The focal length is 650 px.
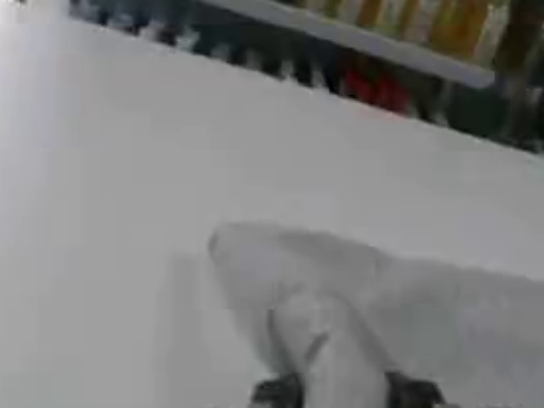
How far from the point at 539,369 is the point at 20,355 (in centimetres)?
20.2

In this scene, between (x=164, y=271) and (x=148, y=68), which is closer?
(x=164, y=271)

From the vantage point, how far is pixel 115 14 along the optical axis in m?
1.417

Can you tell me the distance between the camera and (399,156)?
1.610 feet

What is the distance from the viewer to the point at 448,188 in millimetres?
462

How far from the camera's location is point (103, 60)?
0.486 m

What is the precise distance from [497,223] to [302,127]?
0.156 m

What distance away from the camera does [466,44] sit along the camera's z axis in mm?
1329

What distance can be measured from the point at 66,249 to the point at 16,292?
3.5cm

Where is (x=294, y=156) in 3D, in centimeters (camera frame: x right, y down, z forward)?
(1.6, -3.0, 42.9)

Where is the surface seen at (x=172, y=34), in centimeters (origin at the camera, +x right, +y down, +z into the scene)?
(-20.1, -34.5, 136.3)

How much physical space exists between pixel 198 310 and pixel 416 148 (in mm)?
312

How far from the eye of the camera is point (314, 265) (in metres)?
0.289

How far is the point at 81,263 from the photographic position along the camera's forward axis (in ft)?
0.861

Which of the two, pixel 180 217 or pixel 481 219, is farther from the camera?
pixel 481 219

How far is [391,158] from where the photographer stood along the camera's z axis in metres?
0.480

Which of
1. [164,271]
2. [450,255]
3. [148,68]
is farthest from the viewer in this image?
[148,68]

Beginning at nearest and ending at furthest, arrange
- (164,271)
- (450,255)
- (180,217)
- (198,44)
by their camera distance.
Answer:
(164,271) < (180,217) < (450,255) < (198,44)

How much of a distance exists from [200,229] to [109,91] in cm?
16.6

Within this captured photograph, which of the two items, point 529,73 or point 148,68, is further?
point 529,73

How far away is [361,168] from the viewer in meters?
0.446

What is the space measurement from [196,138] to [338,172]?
94mm

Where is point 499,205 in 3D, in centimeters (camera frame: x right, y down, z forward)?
(16.4, 0.2, 45.9)
